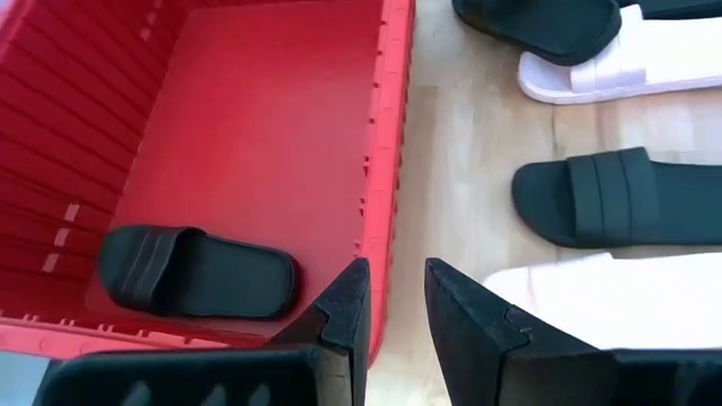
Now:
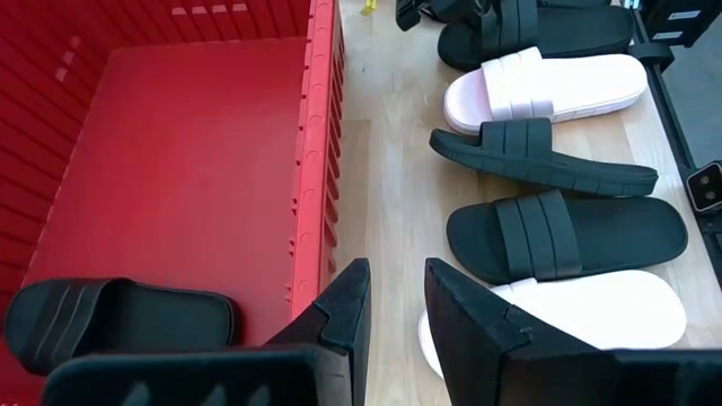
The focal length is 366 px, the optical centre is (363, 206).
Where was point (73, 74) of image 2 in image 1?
[155, 35]
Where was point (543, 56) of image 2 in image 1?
[644, 17]
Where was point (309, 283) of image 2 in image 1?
[379, 240]
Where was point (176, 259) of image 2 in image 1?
[242, 215]
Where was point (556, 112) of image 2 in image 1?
[649, 81]
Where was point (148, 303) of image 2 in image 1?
[216, 253]
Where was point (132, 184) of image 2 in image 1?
[204, 141]
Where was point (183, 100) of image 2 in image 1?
[253, 62]
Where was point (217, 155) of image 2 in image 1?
[283, 116]
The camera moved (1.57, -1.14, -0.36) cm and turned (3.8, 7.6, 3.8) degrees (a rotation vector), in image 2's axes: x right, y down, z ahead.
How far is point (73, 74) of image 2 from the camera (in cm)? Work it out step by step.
In image 1: (155, 35)
Lens distortion: small
With the camera's turn undone = (155, 35) rotated by (-3.8, -7.6, -3.8) degrees = (81, 66)
Parallax in x = 81 − 73 = 8 px, too small to triangulate
Depth ≈ 54.1 cm
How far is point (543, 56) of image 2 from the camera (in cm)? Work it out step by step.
In image 1: (644, 17)
Lens distortion: small
With the camera's turn undone = (644, 17) rotated by (-3.8, -7.6, -3.8) degrees = (556, 46)
Parallax in x = 556 − 543 = 13 px
Pixels from centre = 556 − 363 = 193 px
Depth = (focal length × move right − pixels from centre × move ahead) / parallax = (366 × 1.57 − 193 × (-0.36)) / 13 = (574.62 − (-69.48)) / 13 = 644.1 / 13 = 49.5 cm
